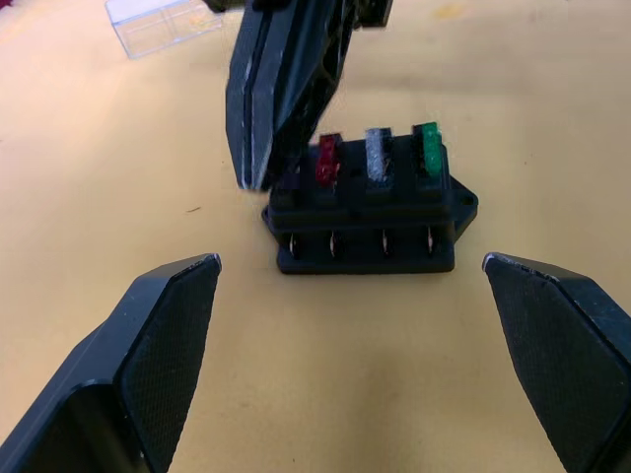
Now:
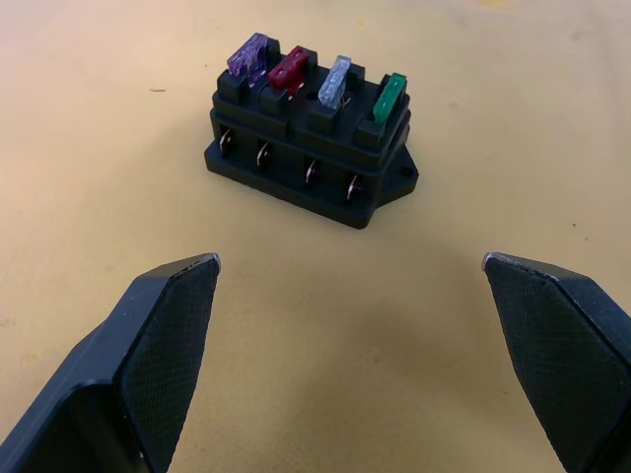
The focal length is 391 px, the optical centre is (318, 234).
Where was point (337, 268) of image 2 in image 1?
[447, 317]
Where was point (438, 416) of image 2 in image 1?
hidden
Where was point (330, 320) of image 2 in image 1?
[470, 369]
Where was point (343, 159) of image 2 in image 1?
[412, 219]
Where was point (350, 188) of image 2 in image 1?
[430, 241]
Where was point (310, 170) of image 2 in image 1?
[385, 241]
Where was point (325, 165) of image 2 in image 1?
[397, 230]
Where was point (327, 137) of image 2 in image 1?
[392, 206]
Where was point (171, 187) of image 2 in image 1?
[254, 303]
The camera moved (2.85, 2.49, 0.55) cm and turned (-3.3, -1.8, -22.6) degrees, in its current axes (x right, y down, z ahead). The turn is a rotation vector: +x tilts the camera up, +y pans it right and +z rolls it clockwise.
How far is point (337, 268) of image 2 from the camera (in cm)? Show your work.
Same point in image 1: (447, 317)
Lens distortion: small
Without the rotation = (447, 317) rotated by (3.3, 1.8, 22.6) degrees = (421, 340)
Disparity in x = 421 - 337 = 84 px
Pixels from centre = 421 - 318 = 103 px
Depth = (focal length · move right - pixels from centre · move ahead) / disparity = (391 · 2.85 - 103 · 0.55) / 84 = (1114.35 - 56.65) / 84 = 1057.7 / 84 = 12.6 cm
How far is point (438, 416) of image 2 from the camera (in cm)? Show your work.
Same point in image 1: hidden, so can't triangulate
Depth ≈ 9.7 cm
